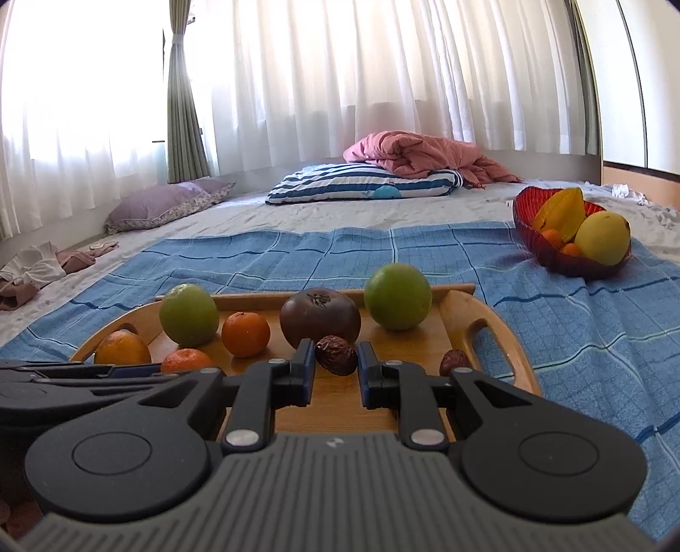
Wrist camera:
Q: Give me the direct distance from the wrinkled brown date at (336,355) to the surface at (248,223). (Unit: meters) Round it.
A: I get 0.82 metres.
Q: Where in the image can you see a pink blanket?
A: (425,157)
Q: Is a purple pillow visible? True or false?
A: true
